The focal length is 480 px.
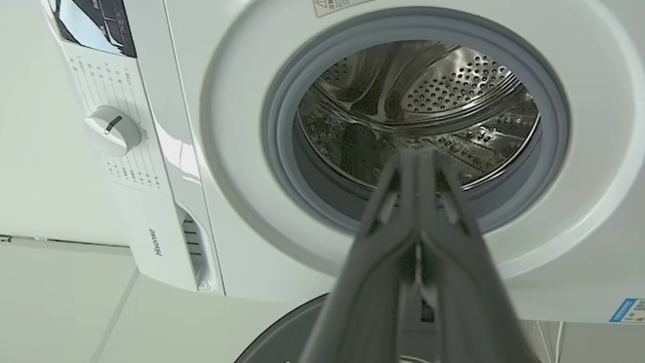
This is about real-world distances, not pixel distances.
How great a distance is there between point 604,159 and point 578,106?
8.5cm

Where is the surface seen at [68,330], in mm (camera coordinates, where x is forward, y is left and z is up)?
(1605, 738, -433)

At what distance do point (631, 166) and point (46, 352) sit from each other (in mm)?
1625

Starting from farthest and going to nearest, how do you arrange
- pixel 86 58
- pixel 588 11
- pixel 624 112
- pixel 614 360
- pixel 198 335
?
pixel 198 335, pixel 614 360, pixel 86 58, pixel 624 112, pixel 588 11

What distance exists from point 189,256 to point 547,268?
48.9 cm

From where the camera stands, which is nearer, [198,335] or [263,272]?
[263,272]

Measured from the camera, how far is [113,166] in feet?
2.035

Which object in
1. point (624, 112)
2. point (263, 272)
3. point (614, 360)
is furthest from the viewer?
point (614, 360)

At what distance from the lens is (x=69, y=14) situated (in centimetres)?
48.6

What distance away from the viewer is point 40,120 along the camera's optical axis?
144.1cm

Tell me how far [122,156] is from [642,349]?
3.050 ft

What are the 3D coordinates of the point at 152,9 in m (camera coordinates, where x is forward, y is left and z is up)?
(0.452, 0.151, 0.155)

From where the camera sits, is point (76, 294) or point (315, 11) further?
point (76, 294)

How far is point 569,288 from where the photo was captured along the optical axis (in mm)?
651

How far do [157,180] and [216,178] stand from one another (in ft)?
0.248

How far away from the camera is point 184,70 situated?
1.617 feet

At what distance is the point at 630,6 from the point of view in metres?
0.366

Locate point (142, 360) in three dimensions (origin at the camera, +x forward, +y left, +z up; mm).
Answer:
(1517, 499, -501)

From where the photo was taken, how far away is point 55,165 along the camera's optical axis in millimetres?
1560

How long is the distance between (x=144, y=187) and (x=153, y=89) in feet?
0.523

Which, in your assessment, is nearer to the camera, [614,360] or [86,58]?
[86,58]

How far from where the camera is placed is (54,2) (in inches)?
18.87

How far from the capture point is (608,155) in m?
0.498
